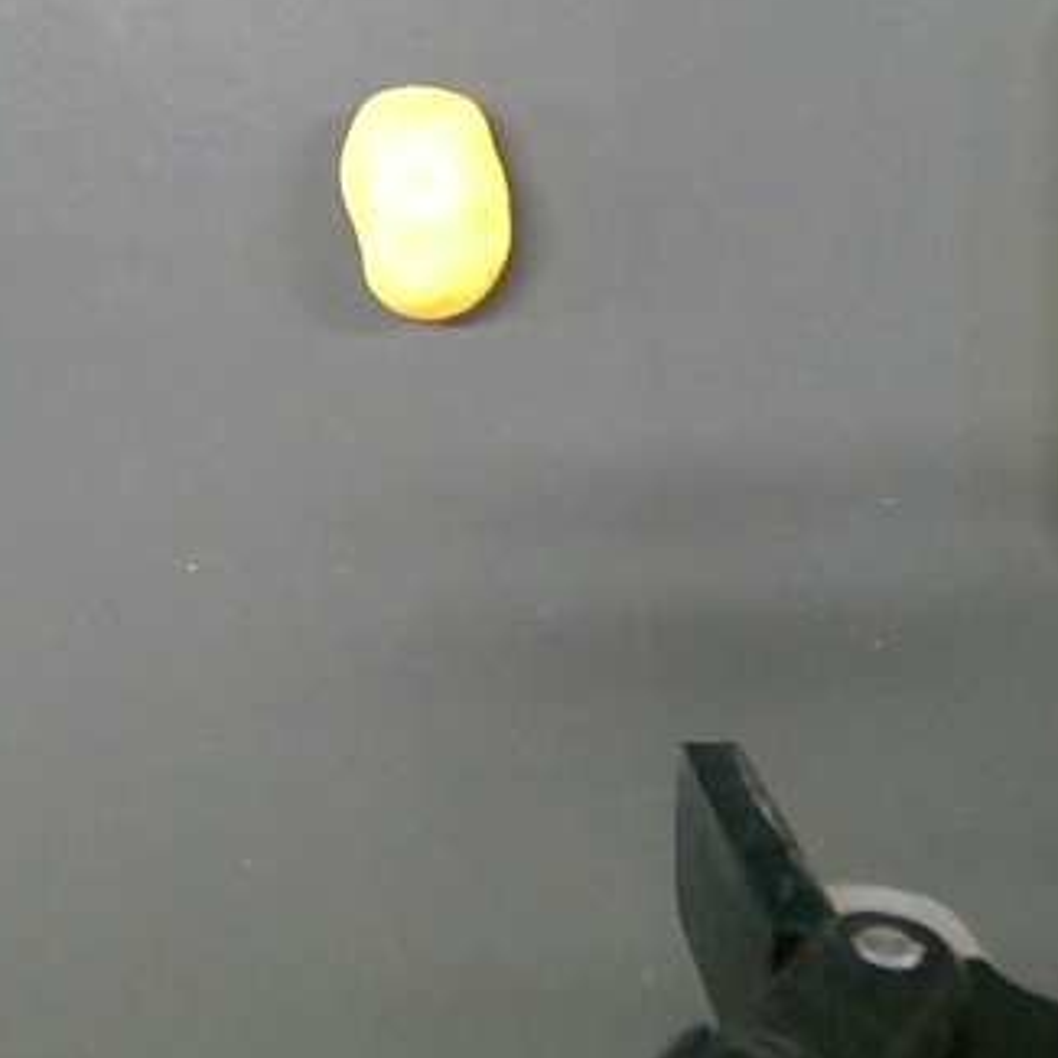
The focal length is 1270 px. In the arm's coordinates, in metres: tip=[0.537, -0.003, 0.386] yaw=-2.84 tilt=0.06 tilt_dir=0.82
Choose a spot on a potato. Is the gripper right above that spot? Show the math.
Potato: at (428, 203)
Spot straight below the gripper: (416, 389)
Offset right in the image ≈ 0.008 m
Offset up in the image ≈ 0.080 m
Image right, in the arm's axes = (cos(yaw), sin(yaw)) = (cos(-2.84), sin(-2.84)) = (-0.955, -0.297)
Image up, in the arm's axes = (-sin(yaw), cos(yaw)) = (0.297, -0.955)
Move = offset right × image right + offset up × image up = 0.008 × (-0.955, -0.297) + 0.080 × (0.297, -0.955) = (0.016, -0.079) m
Target = tip + move = (0.537, -0.003) + (0.016, -0.079) = (0.553, -0.082) m
Length of the move = √(0.016² + (-0.079)²) = 0.081 m
Lined up (within 0.02 m)? 0.081 ≥ 0.02, so no
